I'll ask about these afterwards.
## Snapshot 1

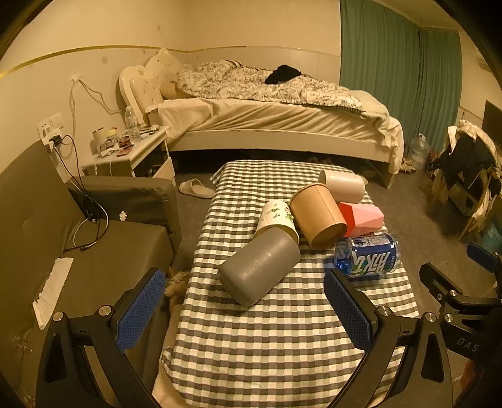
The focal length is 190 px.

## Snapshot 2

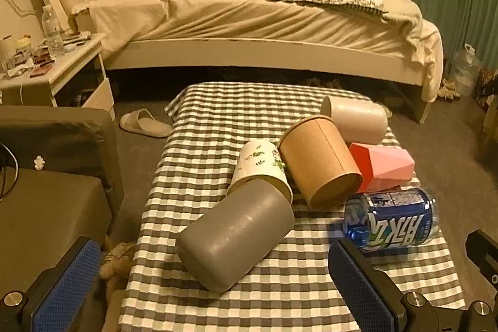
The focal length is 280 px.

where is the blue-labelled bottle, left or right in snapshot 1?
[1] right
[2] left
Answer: [1]
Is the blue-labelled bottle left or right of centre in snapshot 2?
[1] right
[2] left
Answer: [1]
